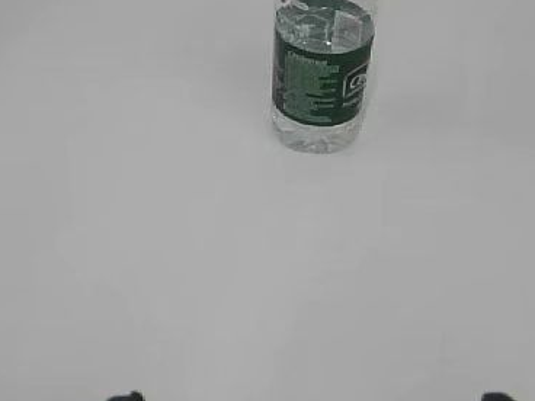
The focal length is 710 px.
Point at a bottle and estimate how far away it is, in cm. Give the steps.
Location: (326, 5)
Edge pixels: (274, 44), (370, 52)
Size in the image = √((370 − 274)² + (52 − 44)²) = 96 px
Real size ≈ 5.8 cm
Depth = focal length × real size ÷ size in the image = 710 × 5.8 ÷ 96 = 42.9 cm
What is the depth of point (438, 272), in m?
0.424
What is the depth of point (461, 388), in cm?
37.8
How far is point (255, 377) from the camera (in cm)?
37.3
